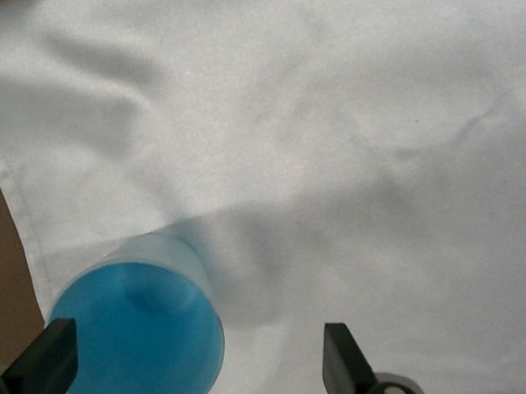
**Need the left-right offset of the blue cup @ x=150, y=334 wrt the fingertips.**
1.4 inches left.

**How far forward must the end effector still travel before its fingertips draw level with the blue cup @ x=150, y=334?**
3.0 inches.

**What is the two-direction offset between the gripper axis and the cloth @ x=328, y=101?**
2.7 inches right, 4.0 inches up.

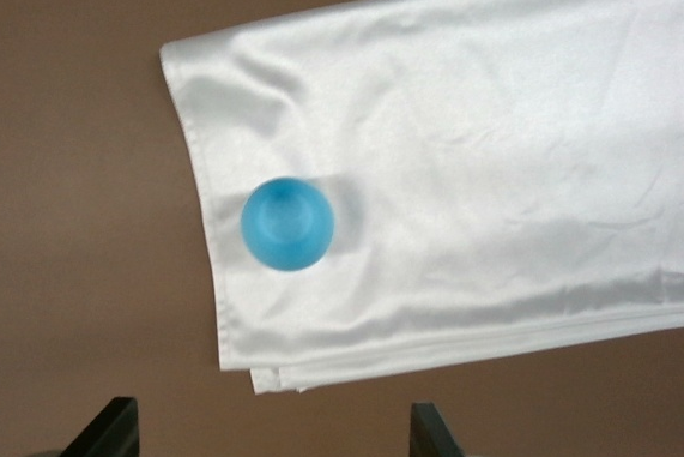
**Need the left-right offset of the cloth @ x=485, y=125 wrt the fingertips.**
7.1 inches right.

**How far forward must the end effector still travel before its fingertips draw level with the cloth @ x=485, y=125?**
11.2 inches.

